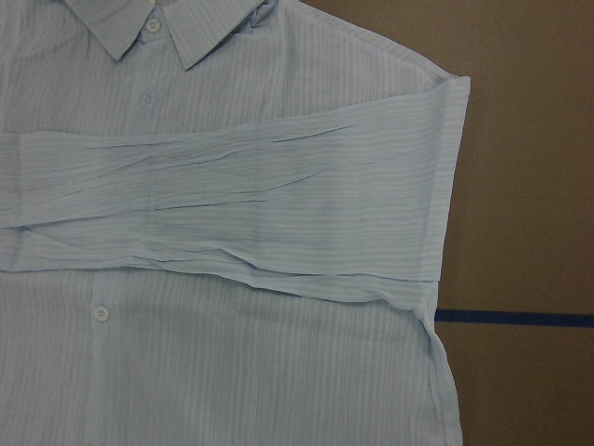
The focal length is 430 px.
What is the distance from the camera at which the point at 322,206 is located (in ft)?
1.165

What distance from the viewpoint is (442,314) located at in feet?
1.114

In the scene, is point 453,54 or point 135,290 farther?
point 453,54

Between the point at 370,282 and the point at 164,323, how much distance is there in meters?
0.168

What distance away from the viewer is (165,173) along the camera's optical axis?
1.195 ft

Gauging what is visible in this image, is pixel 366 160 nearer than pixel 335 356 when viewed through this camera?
No

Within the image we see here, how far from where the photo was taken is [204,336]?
34.0 centimetres

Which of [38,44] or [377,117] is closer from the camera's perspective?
[377,117]

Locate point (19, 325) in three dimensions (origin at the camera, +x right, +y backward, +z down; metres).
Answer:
(-0.228, -0.351, 0.085)

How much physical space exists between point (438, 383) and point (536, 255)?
0.128m

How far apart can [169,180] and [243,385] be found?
17.8cm

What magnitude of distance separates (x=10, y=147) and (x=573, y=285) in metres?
0.484

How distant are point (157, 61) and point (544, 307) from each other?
384 mm

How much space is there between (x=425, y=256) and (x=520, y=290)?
0.078m

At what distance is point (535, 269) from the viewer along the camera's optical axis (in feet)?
1.121

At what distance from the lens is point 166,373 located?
338mm

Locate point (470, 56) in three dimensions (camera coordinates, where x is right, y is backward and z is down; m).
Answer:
(0.149, -0.373, -0.144)

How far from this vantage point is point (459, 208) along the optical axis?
0.352 meters

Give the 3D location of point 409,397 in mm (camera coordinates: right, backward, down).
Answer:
(86, -330, 135)

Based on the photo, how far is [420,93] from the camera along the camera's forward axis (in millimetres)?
367

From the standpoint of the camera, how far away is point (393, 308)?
339 millimetres
